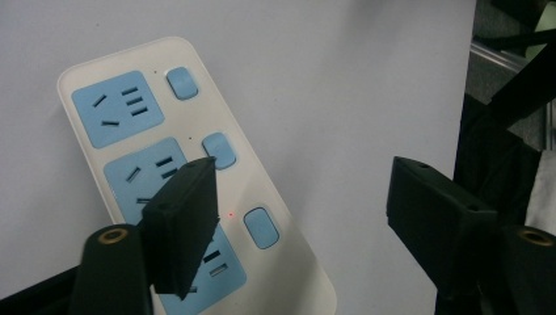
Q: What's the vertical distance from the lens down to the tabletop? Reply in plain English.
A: The camera is at 6.4 inches.
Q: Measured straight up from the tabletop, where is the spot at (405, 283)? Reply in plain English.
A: It's 0.0 inches up.
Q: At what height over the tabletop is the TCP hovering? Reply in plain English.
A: The tips are 2.2 inches up.
